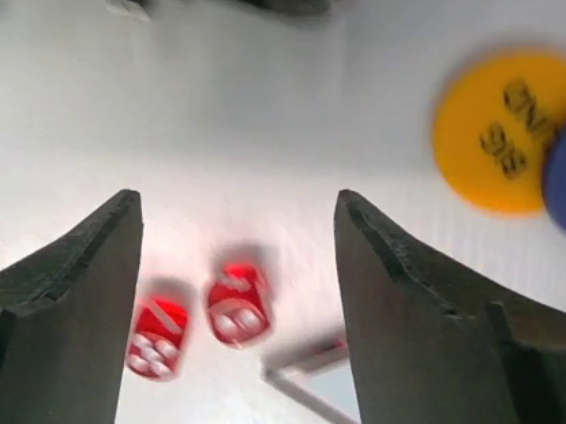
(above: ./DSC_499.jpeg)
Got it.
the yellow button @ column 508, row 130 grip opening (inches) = 1.3
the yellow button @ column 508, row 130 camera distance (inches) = 6.5
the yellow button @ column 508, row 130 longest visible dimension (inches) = 1.9
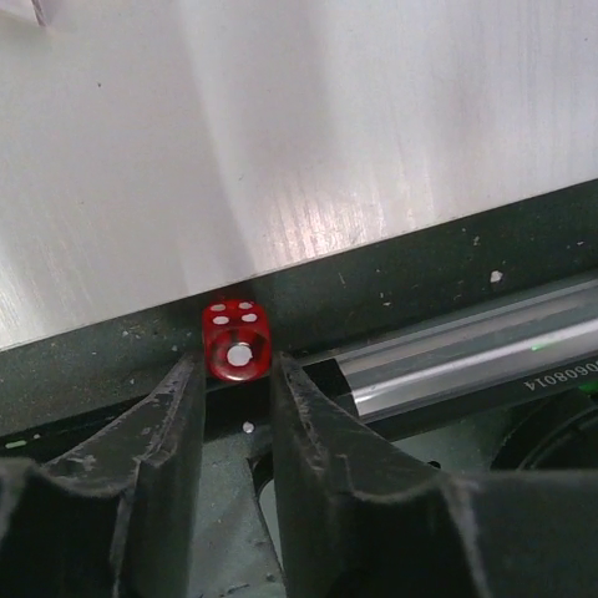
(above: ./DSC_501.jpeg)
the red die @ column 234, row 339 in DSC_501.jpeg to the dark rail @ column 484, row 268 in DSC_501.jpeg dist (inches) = 3.0
